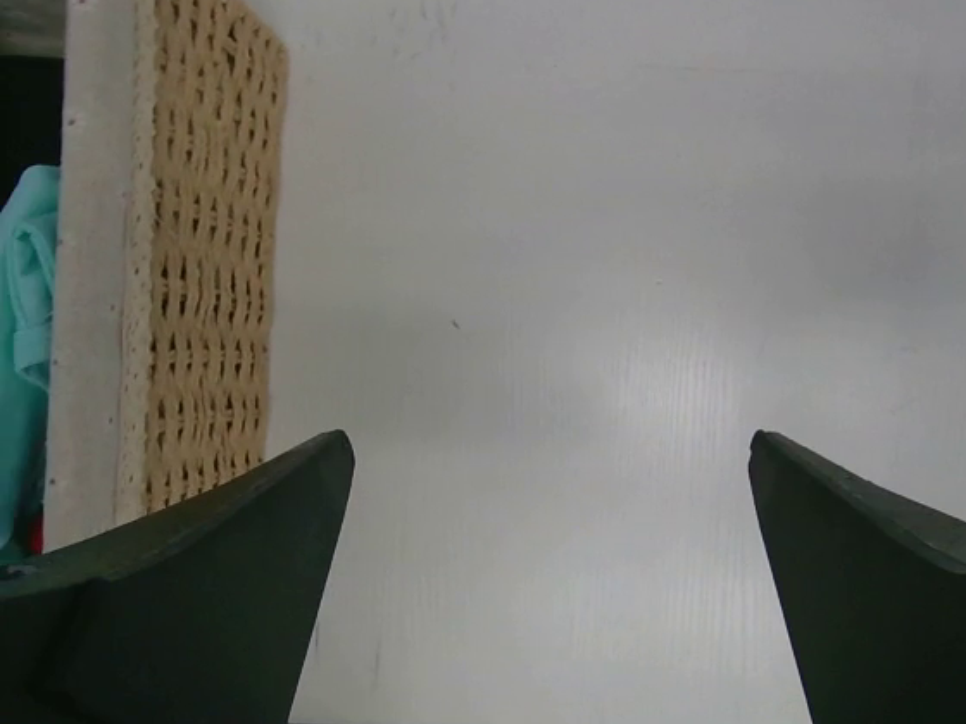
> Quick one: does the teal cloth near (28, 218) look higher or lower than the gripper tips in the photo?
Higher.
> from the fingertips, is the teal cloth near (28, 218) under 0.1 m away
Nope.
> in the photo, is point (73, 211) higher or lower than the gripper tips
Higher.
